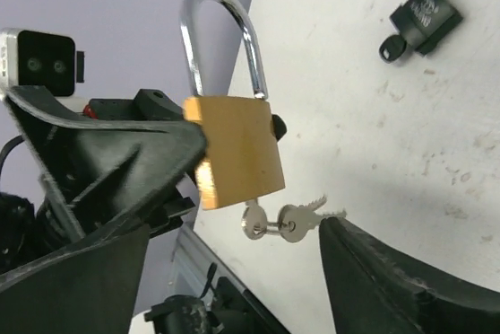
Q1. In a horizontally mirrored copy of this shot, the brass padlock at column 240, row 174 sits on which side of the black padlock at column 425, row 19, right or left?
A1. Right.

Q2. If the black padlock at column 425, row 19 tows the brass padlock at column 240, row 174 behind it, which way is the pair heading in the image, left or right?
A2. Right.

